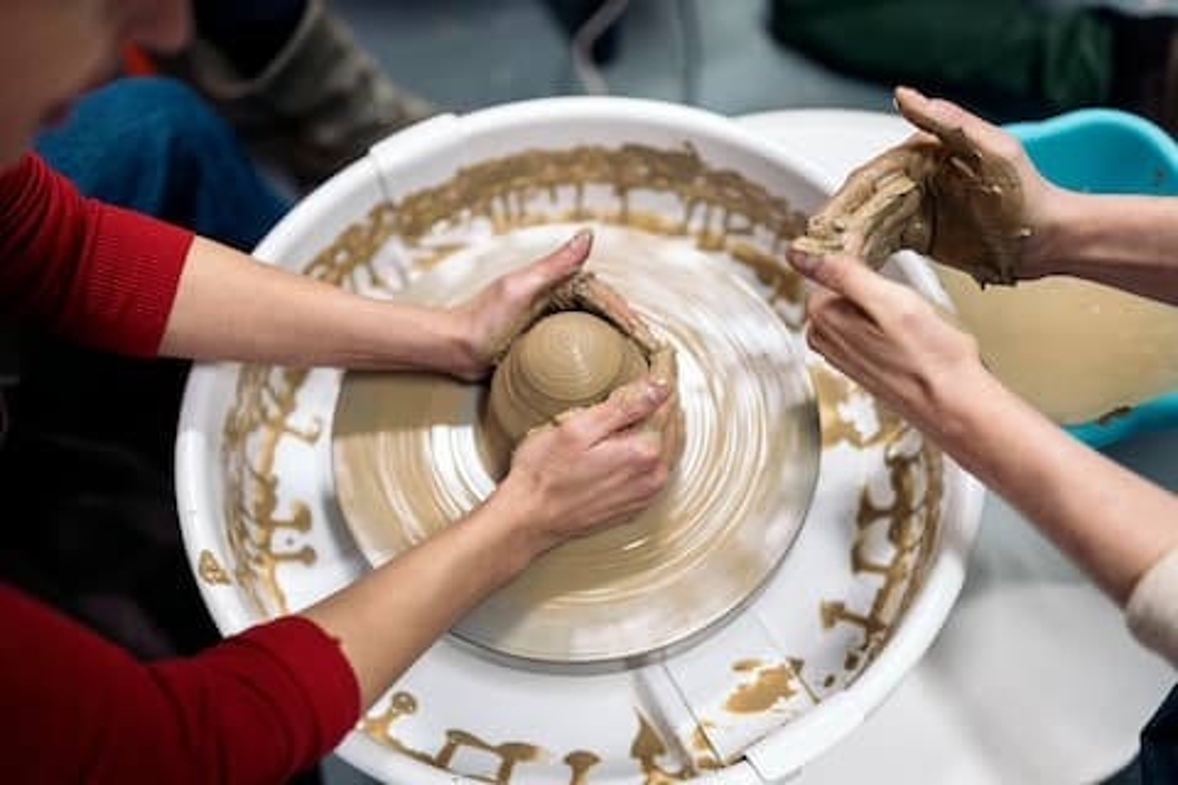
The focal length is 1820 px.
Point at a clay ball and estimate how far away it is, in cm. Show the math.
Pixel: (560, 371)
Endpoints: (487, 410), (627, 337)
Apparent span = sqrt((627 - 487)**2 + (410 - 337)**2) = 158 px
Physical span ~ 9.4 cm
Distance from the camera = focal length * physical span / apparent span = 1820 * 9.4 / 158 = 108.3 cm
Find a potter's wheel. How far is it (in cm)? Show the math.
Pixel: (673, 536)
Endpoints: (339, 496), (816, 432)
Apparent span = sqrt((816 - 339)**2 + (496 - 432)**2) = 481 px
Physical span ~ 30.2 cm
Distance from the camera = focal length * physical span / apparent span = 1820 * 30.2 / 481 = 114.3 cm
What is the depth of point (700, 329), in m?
1.200
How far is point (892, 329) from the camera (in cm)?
100.0
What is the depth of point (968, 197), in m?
1.110
